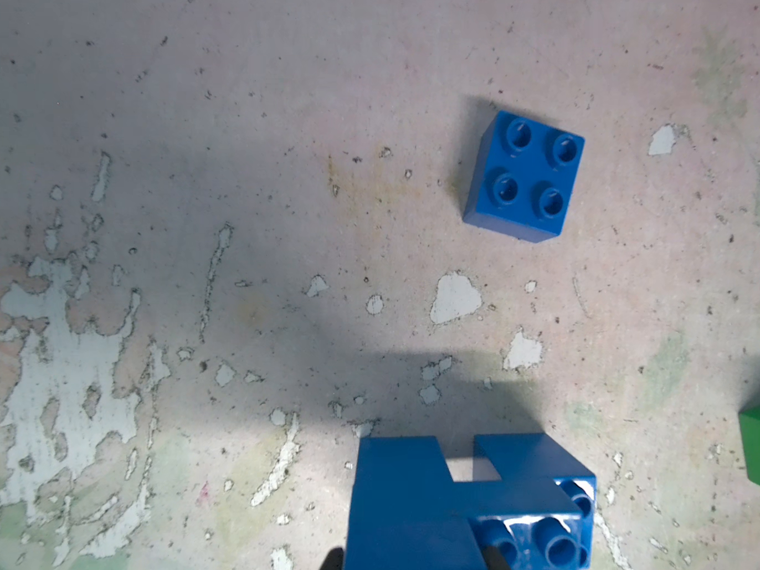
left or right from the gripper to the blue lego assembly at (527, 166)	Right.
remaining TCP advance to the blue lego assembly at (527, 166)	64 millimetres.
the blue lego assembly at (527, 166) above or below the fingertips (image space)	Above.
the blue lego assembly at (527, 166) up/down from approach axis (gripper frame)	Up: 81 millimetres.
